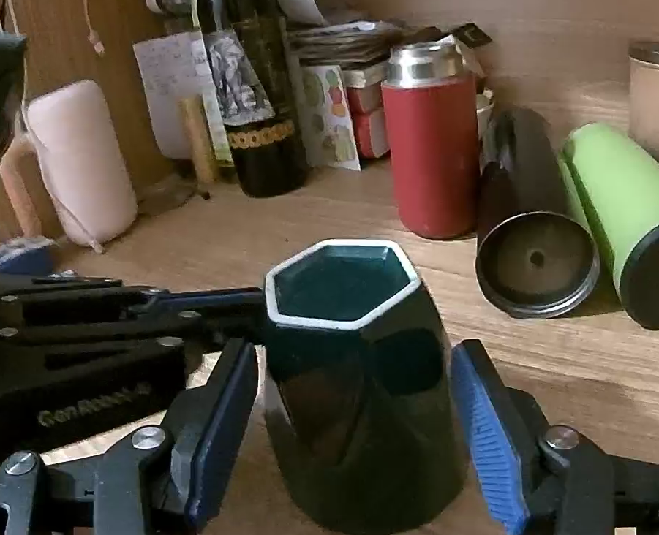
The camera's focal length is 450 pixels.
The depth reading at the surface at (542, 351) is two hundred three millimetres.
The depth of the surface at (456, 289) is two hundred fifty-nine millimetres.
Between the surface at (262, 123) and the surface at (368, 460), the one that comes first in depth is the surface at (368, 460).
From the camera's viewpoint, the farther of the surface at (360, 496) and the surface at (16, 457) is the surface at (360, 496).
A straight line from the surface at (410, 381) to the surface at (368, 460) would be twenty-eight millimetres long.
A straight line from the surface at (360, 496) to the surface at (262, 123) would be three hundred thirty-five millimetres long.
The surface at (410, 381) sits one hundred nineteen millimetres from the camera.
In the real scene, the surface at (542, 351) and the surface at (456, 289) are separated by seventy millimetres, point to point.
